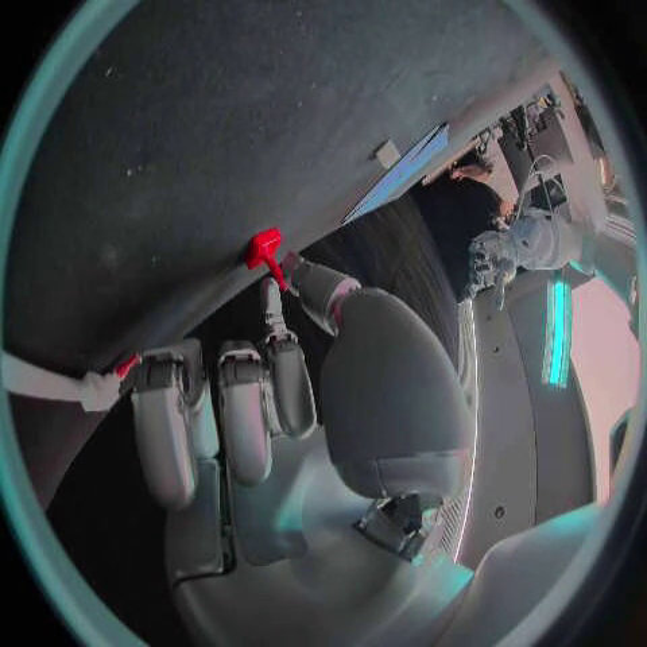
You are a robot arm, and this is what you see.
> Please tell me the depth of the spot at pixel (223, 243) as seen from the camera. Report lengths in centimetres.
8.8cm
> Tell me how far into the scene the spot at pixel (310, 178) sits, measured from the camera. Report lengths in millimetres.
101mm
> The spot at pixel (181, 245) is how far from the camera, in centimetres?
6.1cm
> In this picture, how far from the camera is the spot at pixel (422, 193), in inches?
78.5in
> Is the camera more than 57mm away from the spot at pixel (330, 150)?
yes
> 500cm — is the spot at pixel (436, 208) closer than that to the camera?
yes
